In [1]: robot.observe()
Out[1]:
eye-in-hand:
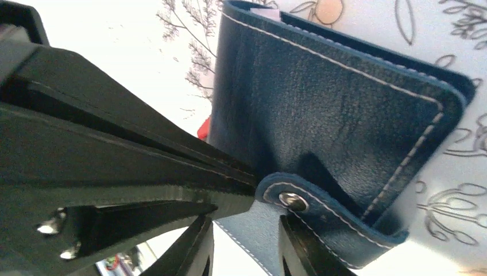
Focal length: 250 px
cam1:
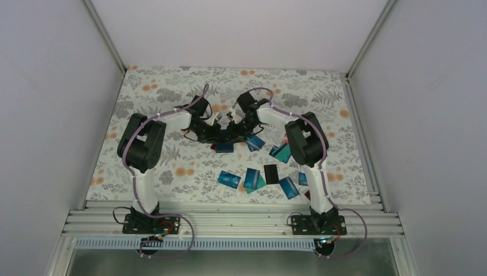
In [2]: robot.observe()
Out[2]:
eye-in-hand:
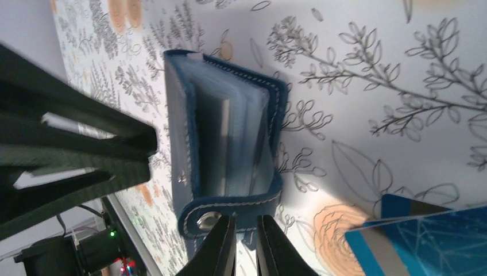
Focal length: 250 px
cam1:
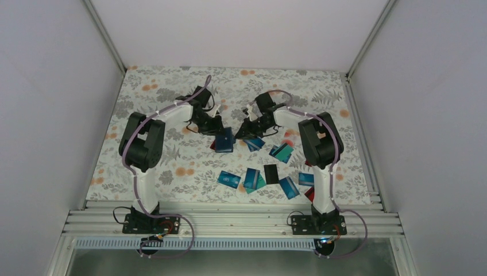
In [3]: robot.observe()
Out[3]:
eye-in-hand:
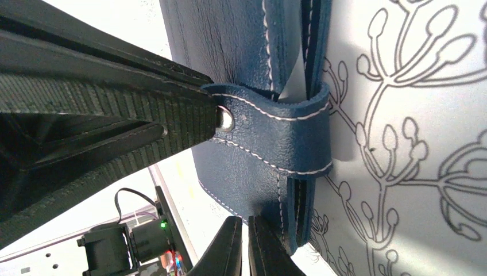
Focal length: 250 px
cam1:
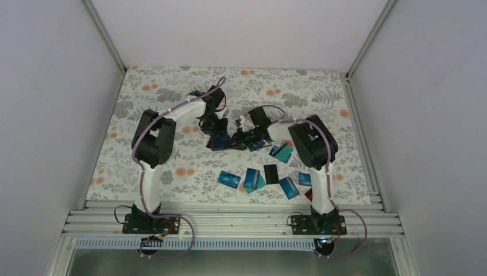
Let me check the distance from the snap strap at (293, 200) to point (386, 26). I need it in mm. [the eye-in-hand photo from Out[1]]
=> 58 millimeters.
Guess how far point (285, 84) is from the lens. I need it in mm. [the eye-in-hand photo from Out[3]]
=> 62 millimeters.
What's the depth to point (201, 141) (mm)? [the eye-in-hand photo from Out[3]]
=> 76 millimeters.
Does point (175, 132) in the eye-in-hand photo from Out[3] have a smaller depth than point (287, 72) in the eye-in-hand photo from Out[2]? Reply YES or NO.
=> YES.
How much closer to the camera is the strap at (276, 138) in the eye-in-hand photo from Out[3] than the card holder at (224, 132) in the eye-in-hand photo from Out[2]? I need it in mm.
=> 34 millimeters.
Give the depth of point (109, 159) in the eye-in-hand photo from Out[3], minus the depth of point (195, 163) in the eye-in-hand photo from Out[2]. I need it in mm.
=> -32 millimeters.
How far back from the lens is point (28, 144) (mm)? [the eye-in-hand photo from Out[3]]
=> 81 millimeters.
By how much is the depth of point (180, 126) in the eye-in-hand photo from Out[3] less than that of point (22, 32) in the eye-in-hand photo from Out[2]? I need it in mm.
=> 399 millimeters.
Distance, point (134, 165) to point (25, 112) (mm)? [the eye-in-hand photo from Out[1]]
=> 27 millimeters.
